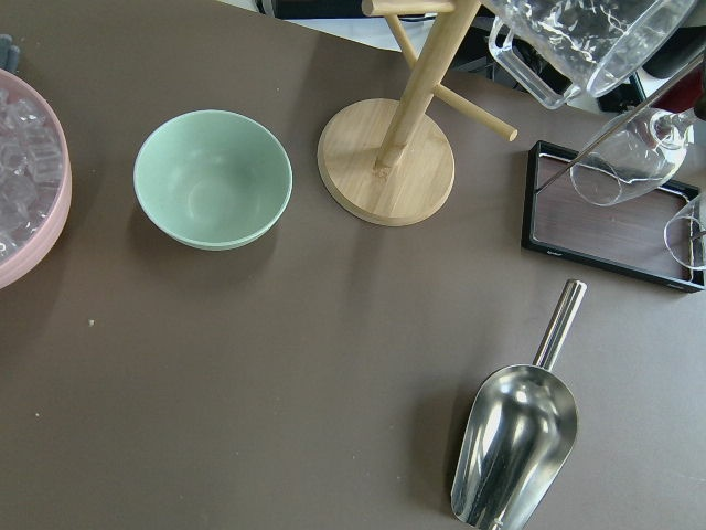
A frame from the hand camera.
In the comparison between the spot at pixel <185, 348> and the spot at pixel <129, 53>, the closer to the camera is the spot at pixel <185, 348>.
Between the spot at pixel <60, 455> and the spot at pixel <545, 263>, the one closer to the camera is the spot at pixel <60, 455>.
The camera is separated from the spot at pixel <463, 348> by 0.499 m.
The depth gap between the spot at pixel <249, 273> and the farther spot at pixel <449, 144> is 0.096 m.
